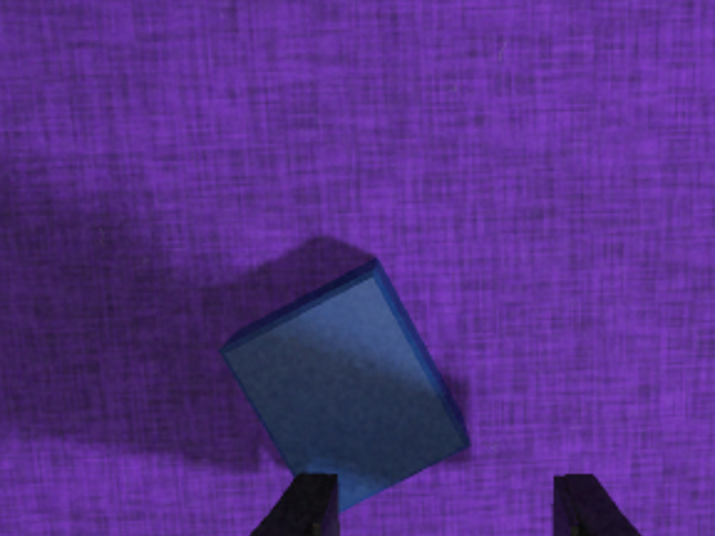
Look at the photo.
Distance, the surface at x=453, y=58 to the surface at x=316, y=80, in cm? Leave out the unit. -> 3.3
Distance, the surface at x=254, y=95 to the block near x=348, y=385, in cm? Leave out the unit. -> 7.3
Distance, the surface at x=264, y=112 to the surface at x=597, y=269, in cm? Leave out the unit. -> 9.1
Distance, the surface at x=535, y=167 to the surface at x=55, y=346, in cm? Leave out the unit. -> 12.7
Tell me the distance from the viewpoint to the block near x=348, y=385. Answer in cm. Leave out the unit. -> 16.4
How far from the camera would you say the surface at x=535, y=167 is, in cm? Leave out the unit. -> 17.7
